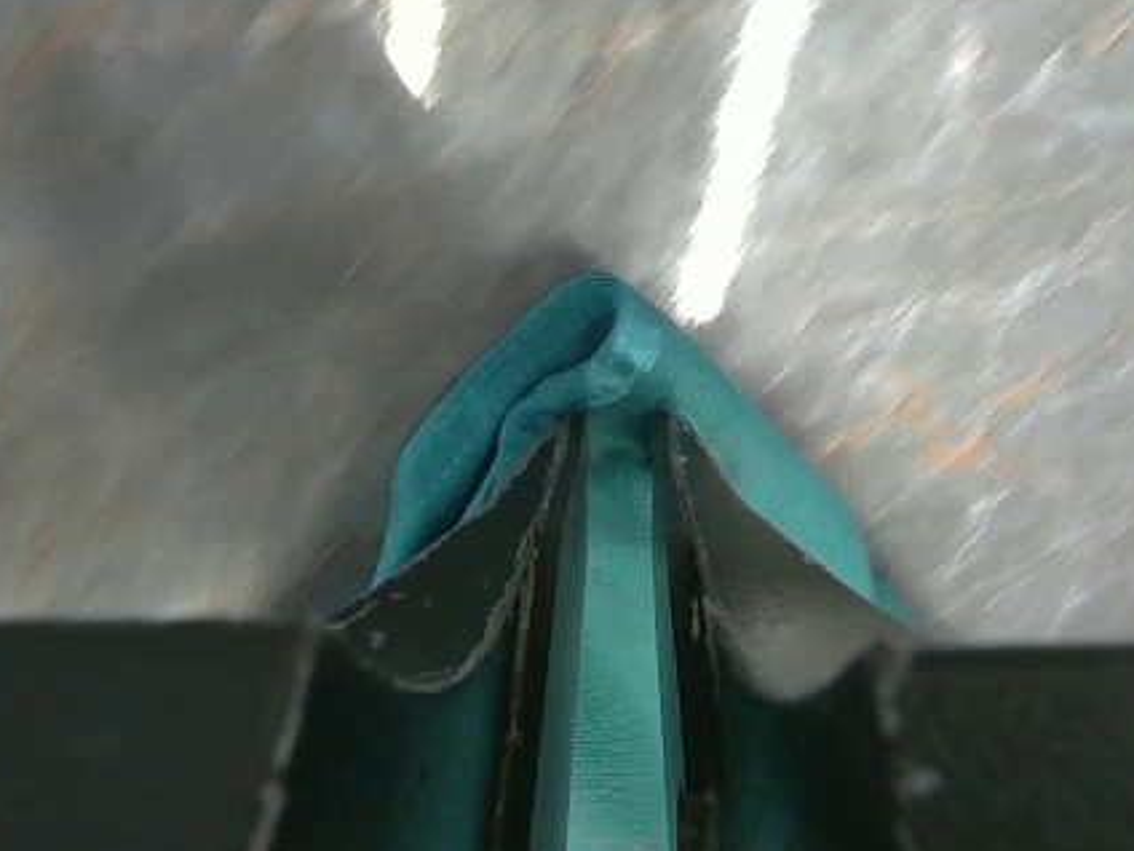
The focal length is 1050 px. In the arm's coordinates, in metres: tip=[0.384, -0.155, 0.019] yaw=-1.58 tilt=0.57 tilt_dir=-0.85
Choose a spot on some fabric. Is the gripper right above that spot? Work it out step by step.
Fabric: at (592, 349)
Where the gripper would land: (614, 441)
Error right in the picture ~ -0.003 m
Error up in the picture ~ 0.016 m
Picture right, in the arm's axes = (cos(yaw), sin(yaw)) = (cos(-1.58), sin(-1.58)) = (-0.009, -1.000)
Picture up, in the arm's axes = (-sin(yaw), cos(yaw)) = (1.000, -0.009)
Move = error right * picture right + error up * picture up = -0.003 * (-0.009, -1.000) + 0.016 * (1.000, -0.009) = (0.016, 0.003) m
New position = tip + move = (0.384, -0.155) + (0.016, 0.003) = (0.400, -0.152) m
Distance to move = sqrt(0.016**2 + 0.003**2) = 0.016 m
Lined up (within 0.02 m)? 0.016 < 0.02, so yes
